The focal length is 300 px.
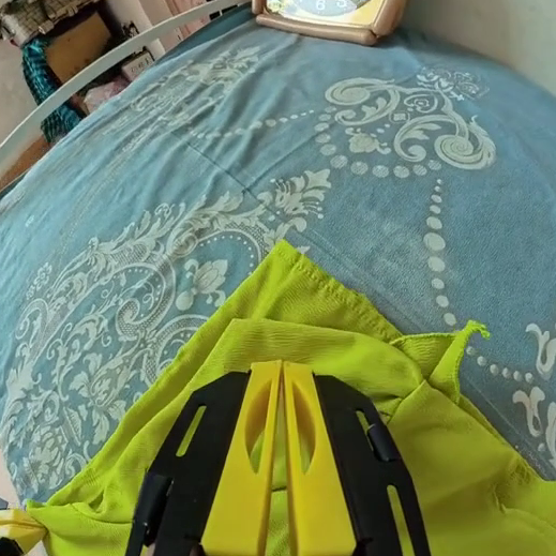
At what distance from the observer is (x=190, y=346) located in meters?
0.273

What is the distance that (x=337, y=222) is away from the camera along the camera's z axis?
0.331 meters

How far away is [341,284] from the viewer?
274 millimetres

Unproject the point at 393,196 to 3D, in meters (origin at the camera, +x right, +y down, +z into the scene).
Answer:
(0.129, -0.099, 0.336)

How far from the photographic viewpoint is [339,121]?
1.393 feet

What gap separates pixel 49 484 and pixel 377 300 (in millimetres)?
426

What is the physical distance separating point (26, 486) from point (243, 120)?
61.1 cm

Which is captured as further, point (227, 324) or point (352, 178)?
point (352, 178)

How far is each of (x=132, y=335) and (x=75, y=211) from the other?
313 millimetres

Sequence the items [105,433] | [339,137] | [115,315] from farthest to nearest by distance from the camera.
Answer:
1. [339,137]
2. [115,315]
3. [105,433]

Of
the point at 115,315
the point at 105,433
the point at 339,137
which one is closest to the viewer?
the point at 105,433

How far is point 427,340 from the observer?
0.731 ft

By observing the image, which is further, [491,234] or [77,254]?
[77,254]

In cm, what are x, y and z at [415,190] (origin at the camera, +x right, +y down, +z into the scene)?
(15.6, -11.0, 33.5)

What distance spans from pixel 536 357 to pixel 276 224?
30.1cm

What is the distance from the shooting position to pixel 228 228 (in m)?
0.358

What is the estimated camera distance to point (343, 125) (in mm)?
418

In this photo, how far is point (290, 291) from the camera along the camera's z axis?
277mm

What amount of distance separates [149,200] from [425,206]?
0.362 metres

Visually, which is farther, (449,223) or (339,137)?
(339,137)

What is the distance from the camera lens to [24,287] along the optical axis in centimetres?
41.8

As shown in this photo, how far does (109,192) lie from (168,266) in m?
0.234

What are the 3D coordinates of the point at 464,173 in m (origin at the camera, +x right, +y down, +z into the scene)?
(0.226, -0.146, 0.337)
